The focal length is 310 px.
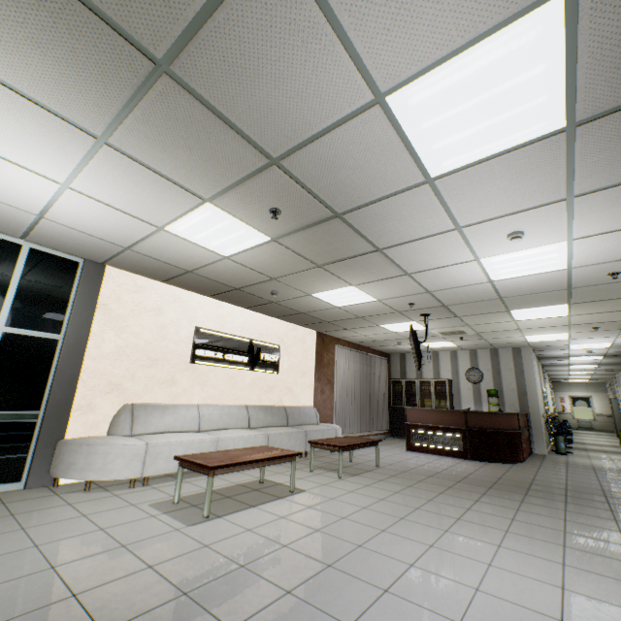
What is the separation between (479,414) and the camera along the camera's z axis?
7.89 meters

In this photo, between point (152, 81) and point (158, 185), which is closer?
point (152, 81)

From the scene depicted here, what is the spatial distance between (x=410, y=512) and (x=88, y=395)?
4.89 metres

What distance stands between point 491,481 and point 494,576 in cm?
379

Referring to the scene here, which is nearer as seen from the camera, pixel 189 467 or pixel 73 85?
pixel 73 85

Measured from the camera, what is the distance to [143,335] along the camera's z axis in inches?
217

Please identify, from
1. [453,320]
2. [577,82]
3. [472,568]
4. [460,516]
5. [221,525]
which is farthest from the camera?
[453,320]

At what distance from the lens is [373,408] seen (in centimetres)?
1140

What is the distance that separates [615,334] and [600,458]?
3.92m

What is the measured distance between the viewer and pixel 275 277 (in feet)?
17.5

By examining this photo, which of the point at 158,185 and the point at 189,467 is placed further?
the point at 189,467

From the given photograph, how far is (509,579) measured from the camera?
2480mm

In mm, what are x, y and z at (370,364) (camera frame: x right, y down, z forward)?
(2245, 2026, 11680)

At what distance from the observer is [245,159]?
270 centimetres

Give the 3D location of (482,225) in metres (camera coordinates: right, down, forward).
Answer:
(1.95, -0.96, 3.52)

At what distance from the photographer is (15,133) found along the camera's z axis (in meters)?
2.54

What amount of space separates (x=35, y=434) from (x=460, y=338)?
388 inches

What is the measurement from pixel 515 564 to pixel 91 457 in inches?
194

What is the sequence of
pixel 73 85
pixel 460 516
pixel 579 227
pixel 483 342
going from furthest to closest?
pixel 483 342 > pixel 460 516 > pixel 579 227 > pixel 73 85

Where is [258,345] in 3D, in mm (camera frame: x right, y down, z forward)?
(-1258, 858, 7523)

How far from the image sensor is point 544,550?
3.02 metres

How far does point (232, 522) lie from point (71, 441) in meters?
2.68

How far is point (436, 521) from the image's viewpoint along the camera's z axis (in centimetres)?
363
